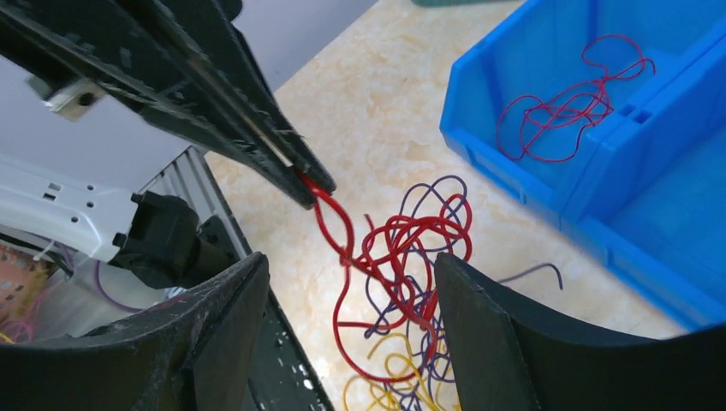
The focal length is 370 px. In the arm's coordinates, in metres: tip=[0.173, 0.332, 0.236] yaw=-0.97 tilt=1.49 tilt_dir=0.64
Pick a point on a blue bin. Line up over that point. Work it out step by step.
Blue bin: pixel (522, 62)
Going straight down, the gripper lands at: (462, 368)
Offset right in the image: about 0.116 m
Offset up in the image: about 0.263 m
Image right, in the arm's axes = (cos(yaw), sin(yaw)) = (cos(-0.97), sin(-0.97)) = (0.565, -0.825)
Image up, in the arm's axes = (-sin(yaw), cos(yaw)) = (0.825, 0.565)
Move = offset right * image right + offset up * image up = 0.116 * (0.565, -0.825) + 0.263 * (0.825, 0.565) = (0.283, 0.053) m
Goal = tip + move = (0.173, 0.332) + (0.283, 0.053) = (0.456, 0.385) m
Length of the move = sqrt(0.283^2 + 0.053^2) = 0.288 m
Lined up already (within 0.02 m)? 0.288 >= 0.02, so no
